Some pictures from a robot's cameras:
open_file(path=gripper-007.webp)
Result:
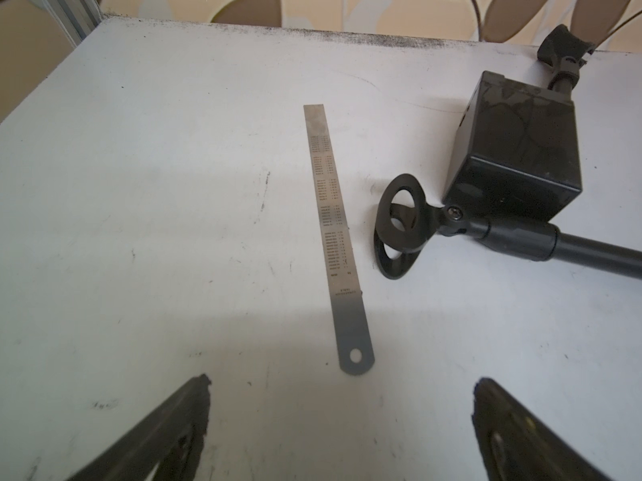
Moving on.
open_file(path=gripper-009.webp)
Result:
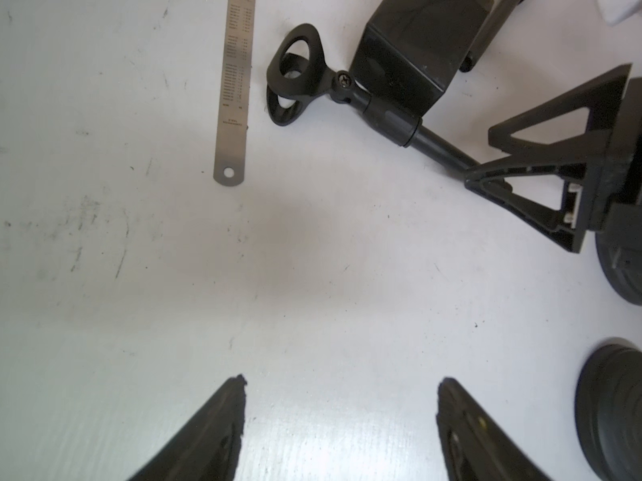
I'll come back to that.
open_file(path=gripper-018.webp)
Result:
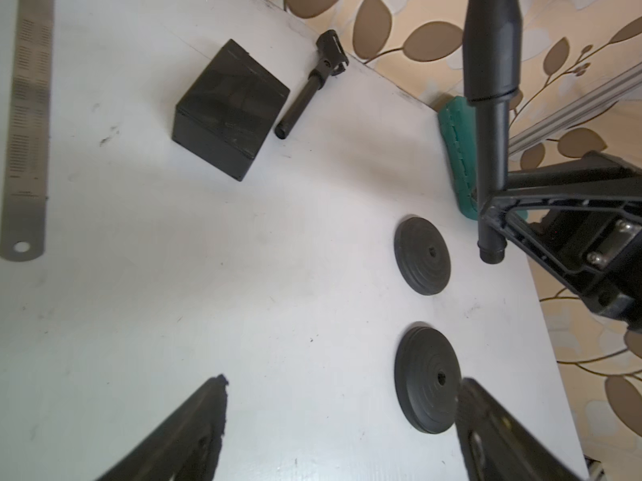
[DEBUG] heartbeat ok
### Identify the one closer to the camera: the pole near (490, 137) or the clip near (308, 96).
the pole

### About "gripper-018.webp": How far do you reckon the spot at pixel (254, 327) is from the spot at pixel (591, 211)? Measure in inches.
10.3 inches

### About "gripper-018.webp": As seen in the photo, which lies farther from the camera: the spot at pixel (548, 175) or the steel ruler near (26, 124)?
the steel ruler near (26, 124)

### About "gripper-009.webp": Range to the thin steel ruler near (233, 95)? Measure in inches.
7.8 inches

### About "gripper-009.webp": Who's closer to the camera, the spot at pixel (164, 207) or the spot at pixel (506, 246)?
the spot at pixel (164, 207)

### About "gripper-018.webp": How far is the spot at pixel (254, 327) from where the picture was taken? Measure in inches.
9.7 inches

